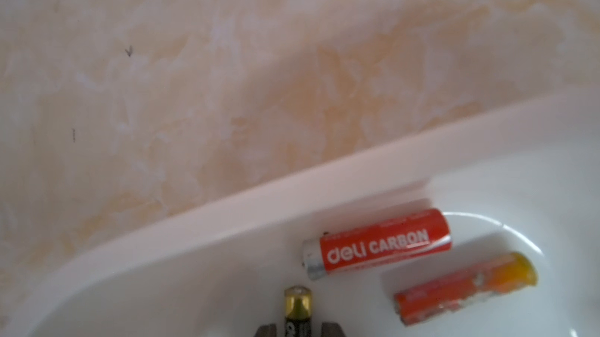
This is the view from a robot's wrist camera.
longest extent of the red battery located at <405, 237>: 0.05 metres
distance camera to the orange battery located at <503, 275>: 0.08 metres
